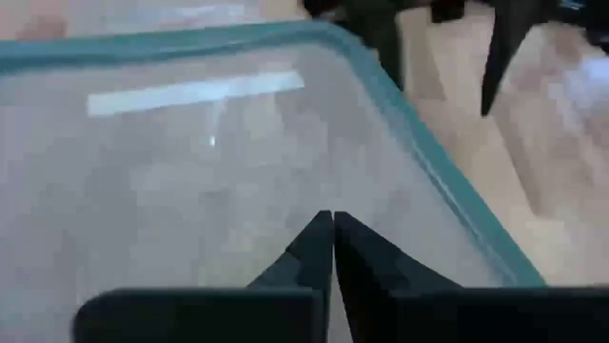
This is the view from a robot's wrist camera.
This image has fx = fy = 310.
**Question:** Which one's further back, point (419, 181) or point (49, 257)?
**Answer:** Point (419, 181).

**Question:** Which one is more distant from the lens: point (494, 209) or point (57, 91)?
**Answer:** Point (494, 209).

**Question:** Going by depth from the camera, is point (229, 57) the nearer one relative to point (233, 247)?
**Answer:** No.

**Question:** If I'm looking through this camera, how far away is point (275, 240)?
**Answer:** 16.9cm.

**Question:** Could you work out the distance between point (419, 181) and point (57, 91)?
**Answer:** 23.4cm.

